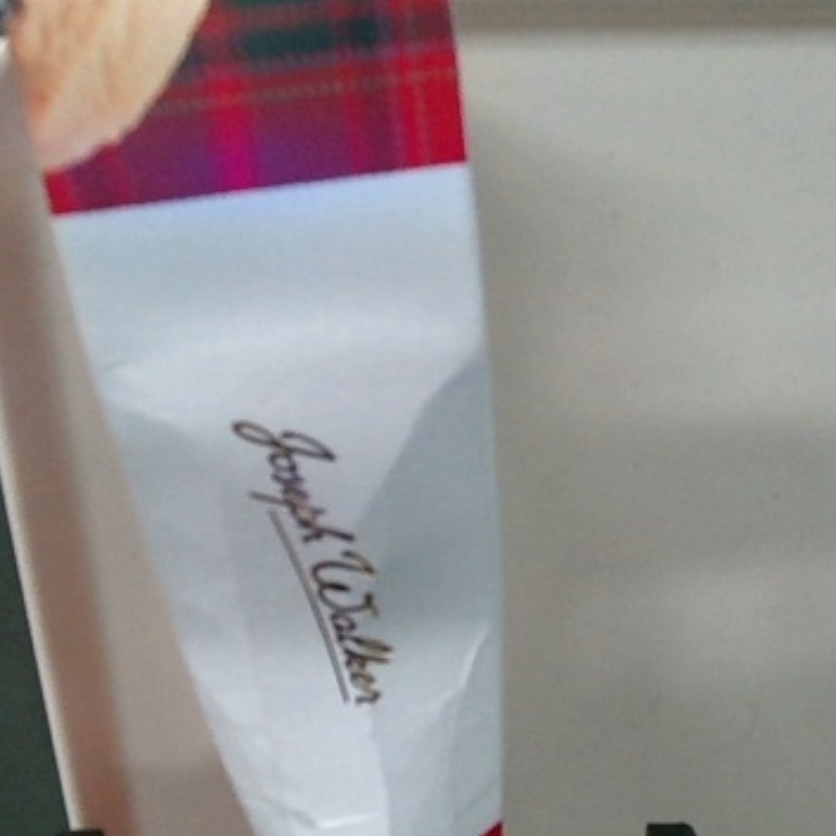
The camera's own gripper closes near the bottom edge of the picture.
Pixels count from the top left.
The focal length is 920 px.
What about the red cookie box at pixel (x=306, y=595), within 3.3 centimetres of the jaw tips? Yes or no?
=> no
